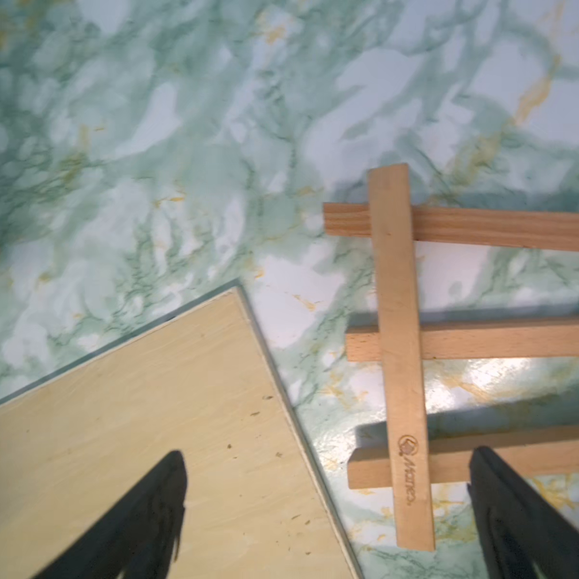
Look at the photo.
**Question:** How far apart are the jaw tips and the loose easel in millimeters? Return JSON.
**Answer:** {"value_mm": 89}

